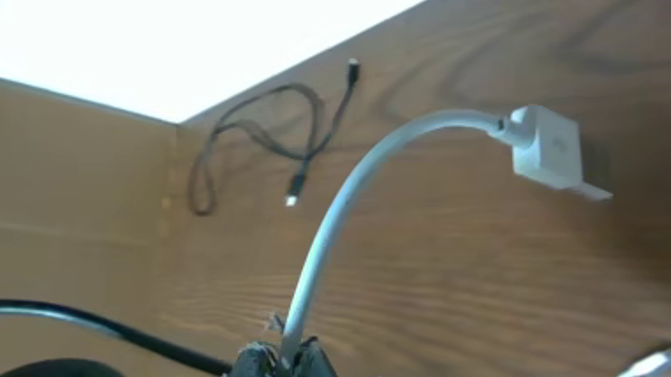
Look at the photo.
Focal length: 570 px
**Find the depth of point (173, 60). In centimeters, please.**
74.7 centimeters

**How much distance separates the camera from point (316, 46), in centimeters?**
69.2 centimeters

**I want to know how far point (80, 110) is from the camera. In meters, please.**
0.897 meters

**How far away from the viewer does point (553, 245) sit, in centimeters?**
43.3 centimeters

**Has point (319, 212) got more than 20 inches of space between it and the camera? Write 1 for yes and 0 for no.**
1

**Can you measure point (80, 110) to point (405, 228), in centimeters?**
62.0 centimeters

